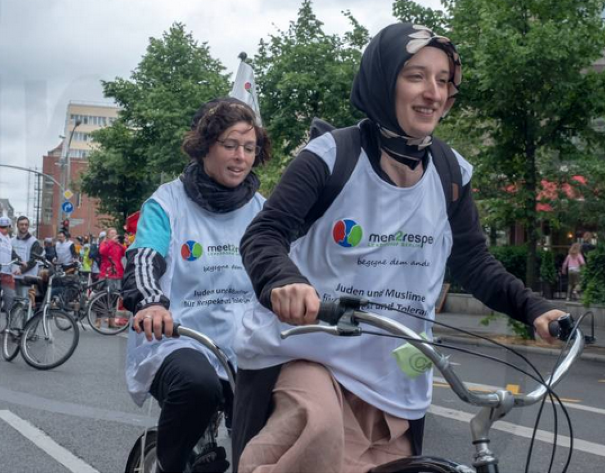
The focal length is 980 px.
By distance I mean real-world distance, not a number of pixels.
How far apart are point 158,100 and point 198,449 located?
26285mm

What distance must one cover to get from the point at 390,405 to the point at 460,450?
444 centimetres

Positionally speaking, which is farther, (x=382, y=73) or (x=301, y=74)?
(x=301, y=74)

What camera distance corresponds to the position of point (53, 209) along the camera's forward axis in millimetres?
61000

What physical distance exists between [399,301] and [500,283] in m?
0.32

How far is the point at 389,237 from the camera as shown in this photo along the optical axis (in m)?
2.38

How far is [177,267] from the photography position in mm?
3723

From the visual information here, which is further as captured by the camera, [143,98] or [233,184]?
[143,98]

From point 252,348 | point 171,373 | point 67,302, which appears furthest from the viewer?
point 67,302

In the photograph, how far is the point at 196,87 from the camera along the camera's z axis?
95.3 feet

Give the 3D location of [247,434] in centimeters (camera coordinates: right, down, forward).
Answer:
(-13, 47, 232)

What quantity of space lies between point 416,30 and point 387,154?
320 mm

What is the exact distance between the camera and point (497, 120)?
16.0 m

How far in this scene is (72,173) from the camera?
74.5 meters

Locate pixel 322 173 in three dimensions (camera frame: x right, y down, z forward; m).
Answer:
(0.05, -0.15, 2.35)

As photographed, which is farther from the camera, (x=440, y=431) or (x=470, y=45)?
(x=470, y=45)

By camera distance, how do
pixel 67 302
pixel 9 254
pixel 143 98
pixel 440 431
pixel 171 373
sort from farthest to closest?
pixel 143 98, pixel 67 302, pixel 9 254, pixel 440 431, pixel 171 373

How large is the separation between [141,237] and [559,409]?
6.03 meters

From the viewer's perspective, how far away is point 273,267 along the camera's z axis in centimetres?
215

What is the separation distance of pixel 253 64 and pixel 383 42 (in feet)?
65.6

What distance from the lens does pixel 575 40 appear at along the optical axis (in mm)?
14539

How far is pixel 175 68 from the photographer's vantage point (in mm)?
33562

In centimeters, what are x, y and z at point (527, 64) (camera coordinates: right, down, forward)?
(338, -260, 1478)
